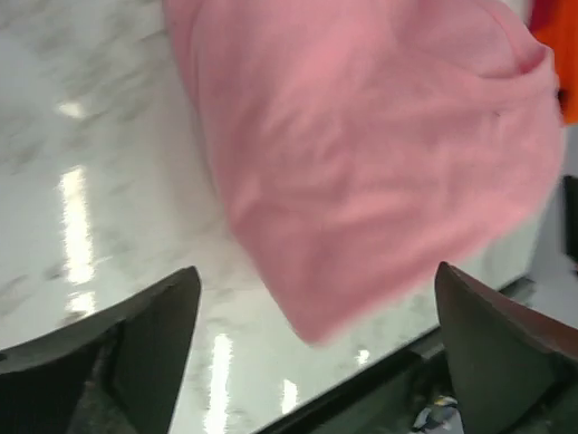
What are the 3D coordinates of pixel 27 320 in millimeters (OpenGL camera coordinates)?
(-116, -46, -200)

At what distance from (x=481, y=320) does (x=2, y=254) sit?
0.605ft

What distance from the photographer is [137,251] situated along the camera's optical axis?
0.741ft

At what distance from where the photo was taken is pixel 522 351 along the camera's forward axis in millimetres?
82

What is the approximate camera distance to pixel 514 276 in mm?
663

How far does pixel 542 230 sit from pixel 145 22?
2.425ft

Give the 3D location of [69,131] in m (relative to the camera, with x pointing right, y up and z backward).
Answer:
(-0.092, 0.036, -0.189)

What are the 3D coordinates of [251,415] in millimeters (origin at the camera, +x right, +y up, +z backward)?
(-28, -148, -325)

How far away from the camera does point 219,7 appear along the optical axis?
0.19 meters

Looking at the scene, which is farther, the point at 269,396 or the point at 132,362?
the point at 269,396

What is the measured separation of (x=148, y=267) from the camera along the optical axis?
23.3 cm

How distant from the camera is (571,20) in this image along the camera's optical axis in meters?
0.40

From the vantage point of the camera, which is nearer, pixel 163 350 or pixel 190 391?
pixel 163 350

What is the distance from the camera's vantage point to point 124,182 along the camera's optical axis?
211 mm

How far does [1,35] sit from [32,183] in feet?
0.18

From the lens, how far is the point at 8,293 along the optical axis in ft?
0.63

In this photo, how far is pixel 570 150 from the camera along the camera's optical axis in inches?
26.75

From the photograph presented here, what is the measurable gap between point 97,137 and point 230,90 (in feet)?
0.20

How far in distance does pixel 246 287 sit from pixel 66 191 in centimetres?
12.5

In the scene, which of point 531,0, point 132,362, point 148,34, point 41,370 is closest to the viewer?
point 41,370

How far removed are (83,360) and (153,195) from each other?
0.15 meters

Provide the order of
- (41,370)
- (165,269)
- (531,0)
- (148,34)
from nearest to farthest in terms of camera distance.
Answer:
(41,370) < (148,34) < (165,269) < (531,0)

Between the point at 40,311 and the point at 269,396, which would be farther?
the point at 269,396
